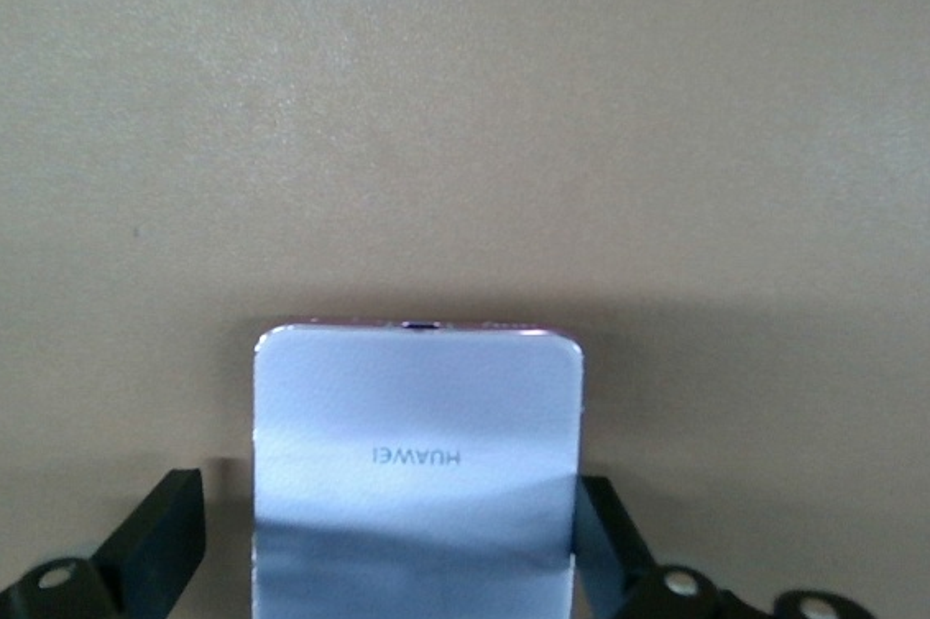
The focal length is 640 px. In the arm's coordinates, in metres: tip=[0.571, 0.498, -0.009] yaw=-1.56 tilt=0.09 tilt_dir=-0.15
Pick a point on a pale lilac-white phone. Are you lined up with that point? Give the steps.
Pale lilac-white phone: pixel (418, 486)
Spot straight below the gripper: (394, 489)
Error right in the image ≈ 0.007 m
Error up in the image ≈ 0.011 m
Image right, in the arm's axes = (cos(yaw), sin(yaw)) = (cos(-1.56), sin(-1.56)) = (0.011, -1.000)
Image up, in the arm's axes = (-sin(yaw), cos(yaw)) = (1.000, 0.011)
Move = error right · image right + error up · image up = 0.007 · (0.011, -1.000) + 0.011 · (1.000, 0.011) = (0.011, -0.007) m
New position = tip + move = (0.571, 0.498) + (0.011, -0.007) = (0.582, 0.491) m
Distance to move = √(0.011² + (-0.007)²) = 0.013 m
Lined up (within 0.02 m)? 0.013 < 0.02, so yes
